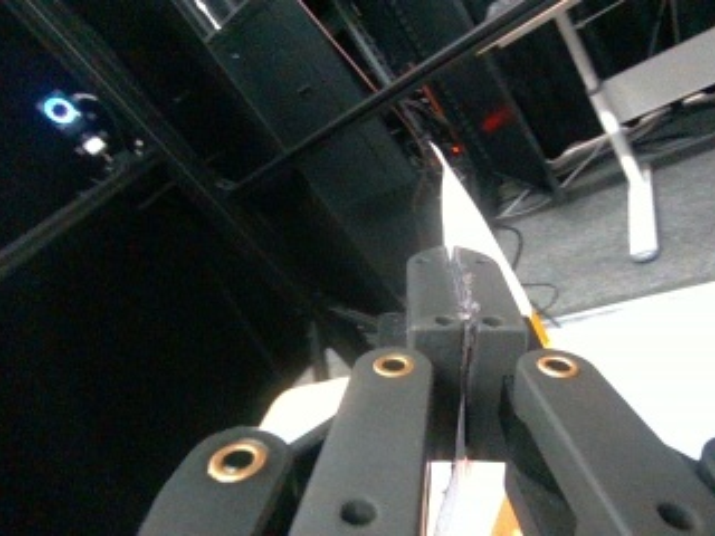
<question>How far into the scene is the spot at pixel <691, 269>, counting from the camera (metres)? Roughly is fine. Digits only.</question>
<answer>1.16</answer>
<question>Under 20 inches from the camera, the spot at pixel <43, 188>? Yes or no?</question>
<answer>no</answer>
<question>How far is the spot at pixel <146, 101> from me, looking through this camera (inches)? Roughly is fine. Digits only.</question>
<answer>50</answer>
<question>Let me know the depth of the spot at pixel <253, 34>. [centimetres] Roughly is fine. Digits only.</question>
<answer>142</answer>
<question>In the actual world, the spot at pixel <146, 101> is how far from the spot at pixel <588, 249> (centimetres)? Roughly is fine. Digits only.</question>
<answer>132</answer>
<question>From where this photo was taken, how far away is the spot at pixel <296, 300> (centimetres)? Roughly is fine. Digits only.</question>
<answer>157</answer>
